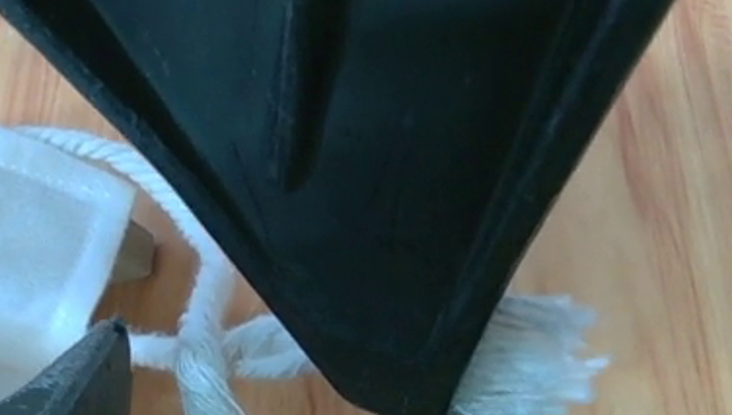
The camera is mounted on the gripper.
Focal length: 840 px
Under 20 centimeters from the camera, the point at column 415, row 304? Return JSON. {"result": true}
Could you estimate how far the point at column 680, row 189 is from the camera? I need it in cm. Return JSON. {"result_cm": 21.6}
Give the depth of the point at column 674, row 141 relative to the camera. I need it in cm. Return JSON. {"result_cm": 22.1}
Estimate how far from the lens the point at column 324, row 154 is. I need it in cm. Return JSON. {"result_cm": 7.8}
